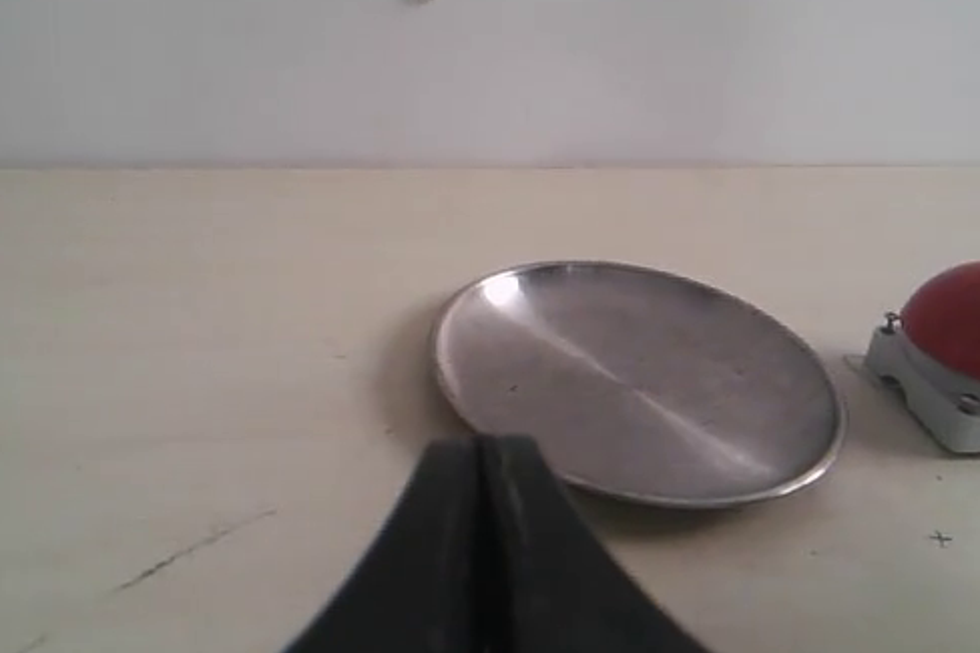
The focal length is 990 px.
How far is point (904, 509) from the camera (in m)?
0.435
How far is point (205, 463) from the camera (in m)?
0.420
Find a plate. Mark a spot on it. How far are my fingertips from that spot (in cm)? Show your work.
Where the fingertips would meet: pixel (480, 510), depth ≈ 12.0 cm
Plate: pixel (663, 392), depth ≈ 49.2 cm
Forward = object depth − fingertip depth = 49.2 − 12.0 = 37.2 cm
Right of the fingertips ≈ 9.6 cm
Down from the fingertips ≈ 4.1 cm
Distance = √(forward² + right² + down²) = √(37.2² + 9.6² + 4.1²) = 38.6 cm
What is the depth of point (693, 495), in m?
0.424
